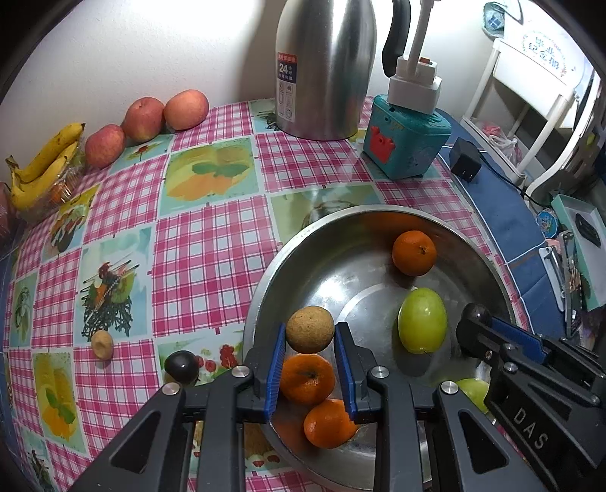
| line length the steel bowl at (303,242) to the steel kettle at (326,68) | 0.207 metres |
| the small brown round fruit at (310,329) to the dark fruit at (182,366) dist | 0.100 metres |
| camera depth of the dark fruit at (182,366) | 0.136 metres |
